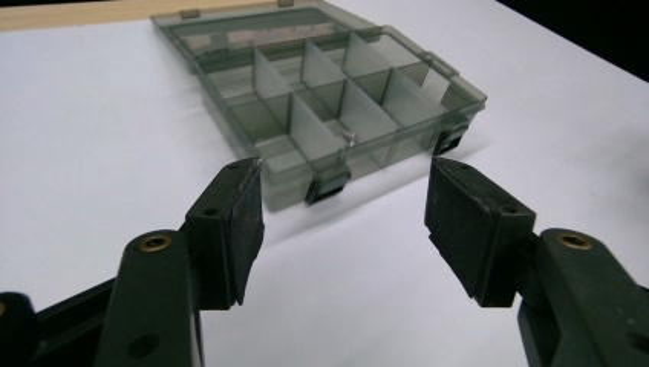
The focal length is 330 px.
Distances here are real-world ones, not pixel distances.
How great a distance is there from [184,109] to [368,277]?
0.193 meters

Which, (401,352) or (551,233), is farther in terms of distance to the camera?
(401,352)

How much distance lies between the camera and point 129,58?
296 mm

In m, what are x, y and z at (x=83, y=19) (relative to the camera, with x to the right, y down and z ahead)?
(-0.239, -0.163, 0.326)

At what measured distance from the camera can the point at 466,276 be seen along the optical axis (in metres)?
0.086

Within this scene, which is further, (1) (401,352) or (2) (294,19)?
(2) (294,19)

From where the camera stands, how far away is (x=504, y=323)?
0.190 m

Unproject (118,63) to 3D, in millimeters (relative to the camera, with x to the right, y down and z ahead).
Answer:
(-181, -106, 290)

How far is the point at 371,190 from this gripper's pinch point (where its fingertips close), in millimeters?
130

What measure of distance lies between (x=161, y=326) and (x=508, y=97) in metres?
0.394

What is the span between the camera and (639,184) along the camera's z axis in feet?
0.960

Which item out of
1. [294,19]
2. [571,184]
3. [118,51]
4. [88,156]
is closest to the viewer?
[88,156]

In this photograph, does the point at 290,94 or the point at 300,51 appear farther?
the point at 300,51

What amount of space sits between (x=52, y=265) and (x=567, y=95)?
19.28 inches

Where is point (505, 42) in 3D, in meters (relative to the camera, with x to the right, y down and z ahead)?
(0.246, -0.192, 0.447)

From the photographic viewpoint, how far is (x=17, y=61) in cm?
26.9

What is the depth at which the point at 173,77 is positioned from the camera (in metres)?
0.290

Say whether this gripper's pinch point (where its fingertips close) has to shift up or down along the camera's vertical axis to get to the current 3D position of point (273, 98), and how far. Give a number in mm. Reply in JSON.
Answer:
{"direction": "up", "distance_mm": 60}

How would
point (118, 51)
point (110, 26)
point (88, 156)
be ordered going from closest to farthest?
point (88, 156), point (118, 51), point (110, 26)

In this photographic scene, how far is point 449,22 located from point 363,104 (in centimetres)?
30.6

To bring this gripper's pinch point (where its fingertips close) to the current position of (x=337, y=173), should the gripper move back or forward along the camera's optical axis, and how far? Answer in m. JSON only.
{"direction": "forward", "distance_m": 0.094}

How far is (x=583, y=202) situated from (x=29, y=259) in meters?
0.376

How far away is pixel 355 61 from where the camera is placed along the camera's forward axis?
0.313 m

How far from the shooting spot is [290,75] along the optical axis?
1.013 feet

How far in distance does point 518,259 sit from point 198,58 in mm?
243

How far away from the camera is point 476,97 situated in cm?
27.1

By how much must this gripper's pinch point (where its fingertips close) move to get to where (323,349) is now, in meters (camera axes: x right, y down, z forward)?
(-0.010, 0.081, 0.055)
